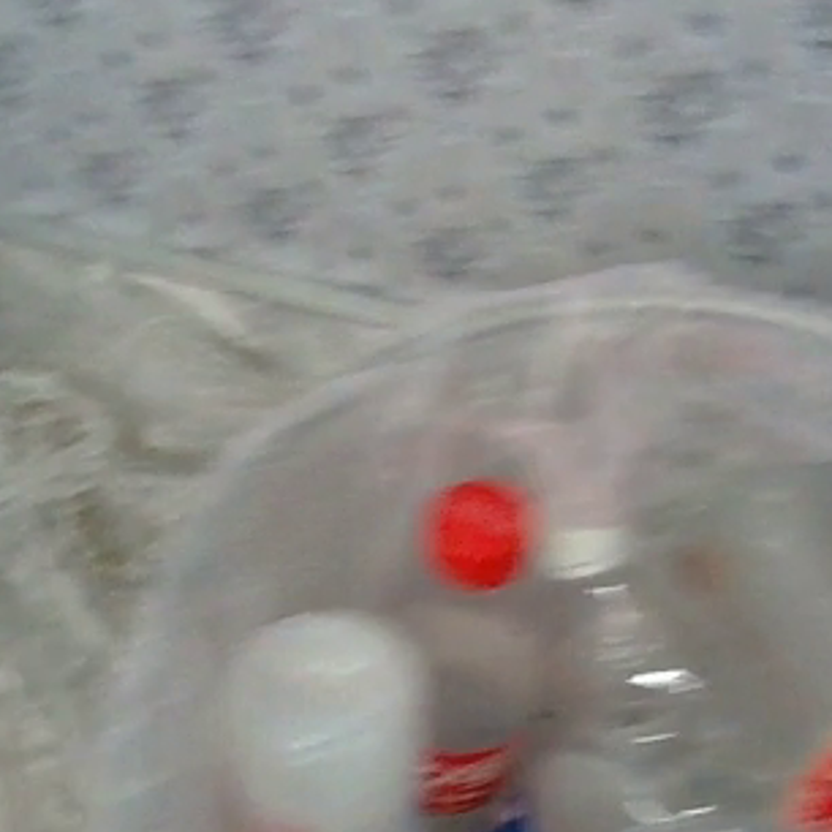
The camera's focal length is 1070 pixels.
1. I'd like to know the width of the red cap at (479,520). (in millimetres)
30 mm
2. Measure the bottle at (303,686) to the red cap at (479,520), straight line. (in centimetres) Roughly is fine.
7 cm
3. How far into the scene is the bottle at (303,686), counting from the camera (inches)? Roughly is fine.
11 in
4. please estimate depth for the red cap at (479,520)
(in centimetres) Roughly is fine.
30 cm
